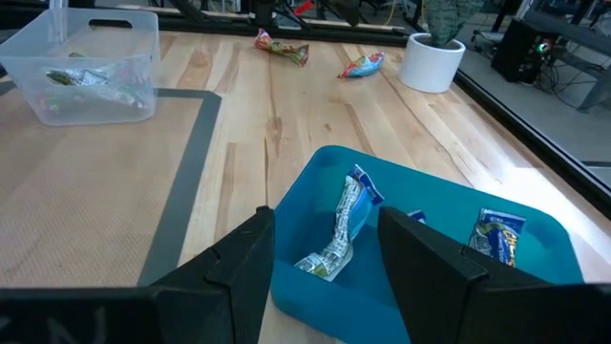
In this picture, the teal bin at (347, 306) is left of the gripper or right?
right
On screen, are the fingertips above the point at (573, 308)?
yes
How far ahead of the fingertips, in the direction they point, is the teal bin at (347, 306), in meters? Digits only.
0.041
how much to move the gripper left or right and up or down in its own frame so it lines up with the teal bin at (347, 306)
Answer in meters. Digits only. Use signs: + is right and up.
(0.014, -0.077)
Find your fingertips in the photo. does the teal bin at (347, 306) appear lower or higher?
lower
